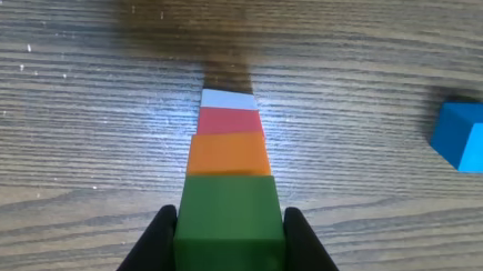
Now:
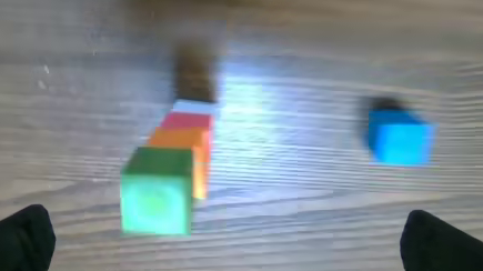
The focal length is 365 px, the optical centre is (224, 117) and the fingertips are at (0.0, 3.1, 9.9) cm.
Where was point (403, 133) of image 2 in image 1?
out of view
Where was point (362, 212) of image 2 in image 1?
[417, 221]
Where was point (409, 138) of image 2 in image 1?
out of view
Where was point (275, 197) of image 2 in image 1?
[317, 205]
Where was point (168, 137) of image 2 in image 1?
[214, 150]
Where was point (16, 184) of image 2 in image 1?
out of view
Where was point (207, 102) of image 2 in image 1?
[239, 93]
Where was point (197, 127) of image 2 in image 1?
[249, 132]
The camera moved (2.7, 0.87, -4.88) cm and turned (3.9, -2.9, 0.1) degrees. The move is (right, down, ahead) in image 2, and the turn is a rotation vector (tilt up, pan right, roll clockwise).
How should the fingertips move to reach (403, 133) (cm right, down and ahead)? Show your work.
In image 1: out of view, so can't triangulate
Estimated depth ≈ 19.9 cm
Right of the camera = (x - centre x) · depth / focal length = (403 - 224) · 19.9 / 365 = 9.8 cm
Down from the camera = (y - centre y) · depth / focal length = (133 - 117) · 19.9 / 365 = 0.9 cm
From the fingertips = (right, down, depth) - fingertips = (9.8, 0.9, 19.9) - (0.0, 3.1, 9.9) = (9.8, -2.2, 10.0) cm
If I closed now, would that point be between the fingertips? no
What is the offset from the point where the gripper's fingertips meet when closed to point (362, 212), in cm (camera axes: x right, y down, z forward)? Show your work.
In image 1: (417, 221)
Lens distortion: small
Without the rotation = (417, 221) rotated by (-3.9, 2.9, -0.1) degrees = (446, 252)
Shift in x = 446 - 362 = 84 px
Pixels from centre = 446 - 224 = 222 px
Depth = (focal length · move right - pixels from centre · move ahead) / shift = (365 · 2.7 - 222 · (-4.88)) / 84 = (985.5 - (-1083.36)) / 84 = 2068.86 / 84 = 24.6 cm
Right of the camera = (x - centre x) · depth / focal length = (362 - 224) · 24.6 / 365 = 9.3 cm
Down from the camera = (y - centre y) · depth / focal length = (212 - 117) · 24.6 / 365 = 6.4 cm
From the fingertips = (right, down, depth) - fingertips = (9.3, 6.4, 24.6) - (0.0, 3.1, 9.9) = (9.3, 3.3, 14.7) cm
If I closed now, would that point be between the fingertips? no
